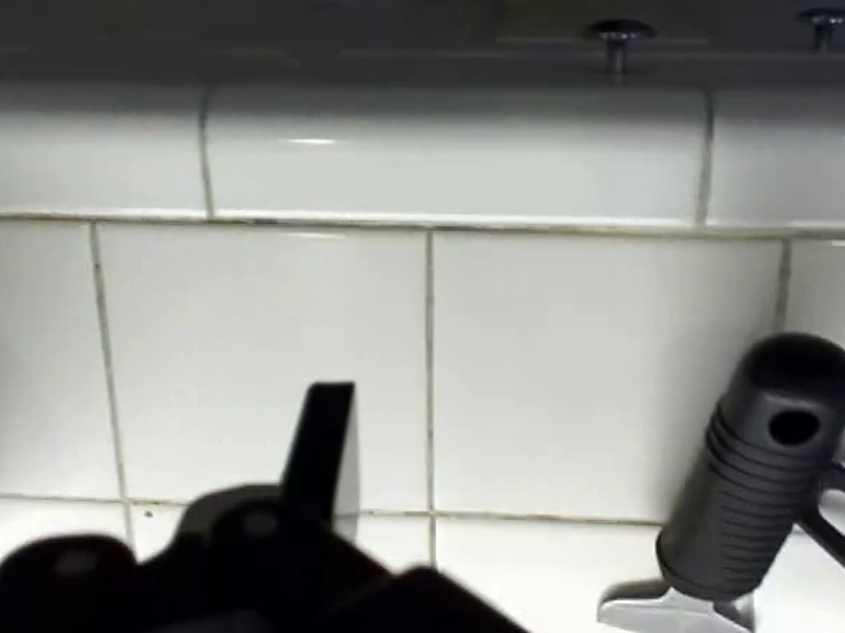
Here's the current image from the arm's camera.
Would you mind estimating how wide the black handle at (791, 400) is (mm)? Approximately 36 mm.
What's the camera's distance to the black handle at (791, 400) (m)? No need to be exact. It's 0.28 m away.
